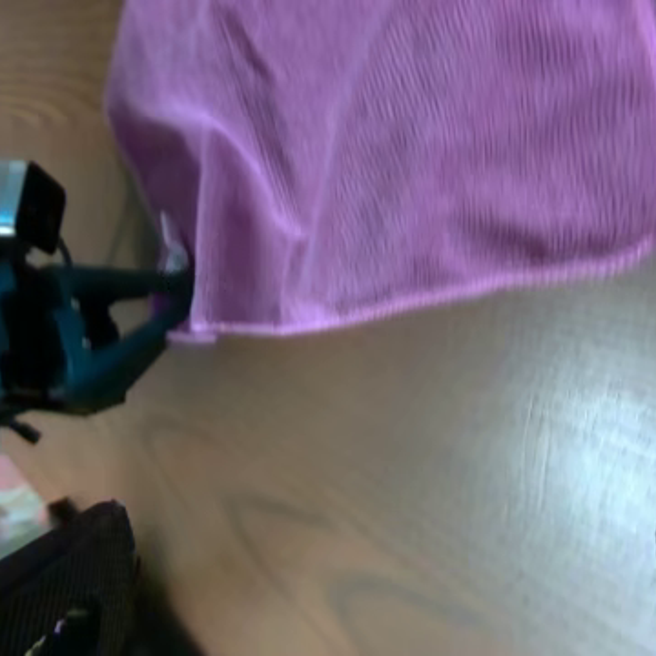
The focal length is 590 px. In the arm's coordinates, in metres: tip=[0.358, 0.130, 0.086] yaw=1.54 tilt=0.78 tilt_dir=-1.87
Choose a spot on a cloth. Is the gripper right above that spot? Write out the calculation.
Cloth: at (401, 153)
Going straight down, the gripper lands at: (629, 391)
Offset right in the picture ≈ -0.085 m
Offset up in the picture ≈ 0.066 m
Picture right, in the arm's axes = (cos(yaw), sin(yaw)) = (cos(1.54), sin(1.54)) = (0.031, 1.000)
Picture up, in the arm's axes = (-sin(yaw), cos(yaw)) = (-1.000, 0.031)
Move = offset right * picture right + offset up * picture up = -0.085 * (0.031, 1.000) + 0.066 * (-1.000, 0.031) = (-0.069, -0.083) m
Goal = tip + move = (0.358, 0.130) + (-0.069, -0.083) = (0.289, 0.047) m
Distance to move = sqrt((-0.069)^2 + (-0.083)^2) = 0.108 m
Lined up (within 0.02 m)? 0.108 >= 0.02, so no
